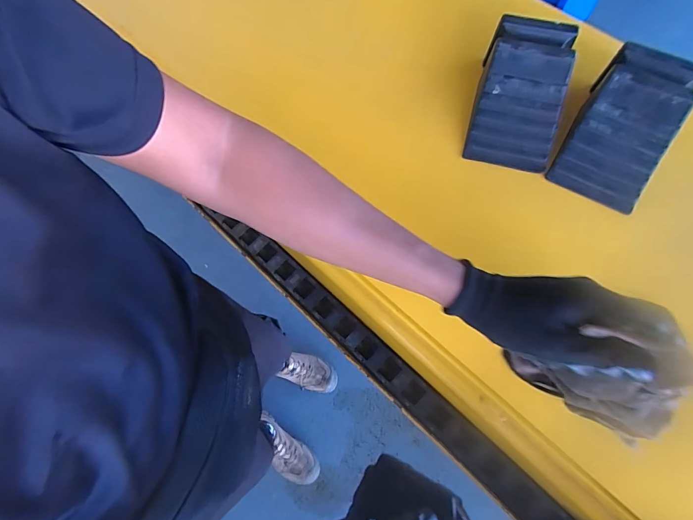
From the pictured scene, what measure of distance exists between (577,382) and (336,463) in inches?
44.24

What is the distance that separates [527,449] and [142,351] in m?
0.405

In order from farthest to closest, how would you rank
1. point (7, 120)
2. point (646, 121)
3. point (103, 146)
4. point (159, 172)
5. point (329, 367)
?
point (329, 367), point (646, 121), point (159, 172), point (103, 146), point (7, 120)

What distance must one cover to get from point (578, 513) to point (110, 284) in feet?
1.752

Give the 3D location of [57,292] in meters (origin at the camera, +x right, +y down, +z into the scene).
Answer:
(-0.187, 0.021, 0.250)

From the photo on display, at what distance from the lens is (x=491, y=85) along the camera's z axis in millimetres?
471

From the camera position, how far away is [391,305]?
1.447 ft

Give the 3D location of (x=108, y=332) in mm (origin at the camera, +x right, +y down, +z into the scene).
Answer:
(-184, 56, 298)

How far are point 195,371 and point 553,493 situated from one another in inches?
17.02

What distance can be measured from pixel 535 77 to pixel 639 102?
0.115m

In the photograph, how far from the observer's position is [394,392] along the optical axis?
1.686ft

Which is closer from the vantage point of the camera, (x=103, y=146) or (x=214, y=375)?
(x=103, y=146)

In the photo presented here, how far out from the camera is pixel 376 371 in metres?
0.528

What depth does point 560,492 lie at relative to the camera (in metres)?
0.430

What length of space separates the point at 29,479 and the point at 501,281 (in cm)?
36.0

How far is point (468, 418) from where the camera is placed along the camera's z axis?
48.3 cm

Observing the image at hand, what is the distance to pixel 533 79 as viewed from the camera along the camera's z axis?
46.2 centimetres

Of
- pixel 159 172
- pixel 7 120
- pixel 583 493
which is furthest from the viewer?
pixel 583 493

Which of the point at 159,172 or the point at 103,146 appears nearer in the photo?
the point at 103,146

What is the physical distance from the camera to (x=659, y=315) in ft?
0.932

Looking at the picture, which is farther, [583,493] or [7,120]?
[583,493]

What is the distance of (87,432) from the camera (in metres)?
0.272

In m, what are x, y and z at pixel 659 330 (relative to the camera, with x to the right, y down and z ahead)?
(0.226, 0.051, 0.280)
